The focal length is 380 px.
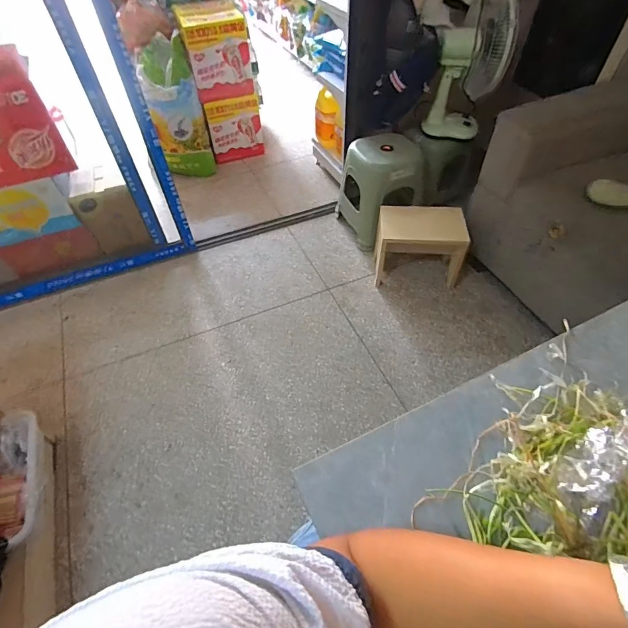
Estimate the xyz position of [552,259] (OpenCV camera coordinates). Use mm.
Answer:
(809, -184, 1302)

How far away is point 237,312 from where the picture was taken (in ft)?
4.794

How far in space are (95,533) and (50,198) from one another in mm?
1134

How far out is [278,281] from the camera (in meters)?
1.573

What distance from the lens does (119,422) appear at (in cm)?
116.9

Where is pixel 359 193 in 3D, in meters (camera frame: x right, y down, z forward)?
(0.194, -0.512, 1.618)

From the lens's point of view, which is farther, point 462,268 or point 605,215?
point 462,268

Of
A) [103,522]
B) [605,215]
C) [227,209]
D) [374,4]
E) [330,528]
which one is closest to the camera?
[330,528]

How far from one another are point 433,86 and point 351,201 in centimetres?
54.9

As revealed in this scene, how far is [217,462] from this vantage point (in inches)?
43.90

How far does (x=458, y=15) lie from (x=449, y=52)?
0.242 meters

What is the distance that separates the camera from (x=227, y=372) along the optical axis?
1298mm

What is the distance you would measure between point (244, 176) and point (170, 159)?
381 mm

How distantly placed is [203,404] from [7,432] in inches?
19.52

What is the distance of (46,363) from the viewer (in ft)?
4.309

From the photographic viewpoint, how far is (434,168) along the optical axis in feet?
5.767

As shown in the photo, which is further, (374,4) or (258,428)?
(374,4)

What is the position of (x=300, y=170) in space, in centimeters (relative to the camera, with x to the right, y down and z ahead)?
(-7.8, -79.9, 212.3)

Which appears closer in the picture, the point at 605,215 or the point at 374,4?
the point at 605,215

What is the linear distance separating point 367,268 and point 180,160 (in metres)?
1.155

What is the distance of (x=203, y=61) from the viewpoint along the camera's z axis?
183.5cm

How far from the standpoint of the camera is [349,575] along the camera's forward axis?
252 mm

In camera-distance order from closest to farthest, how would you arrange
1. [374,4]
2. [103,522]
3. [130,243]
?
[103,522]
[374,4]
[130,243]
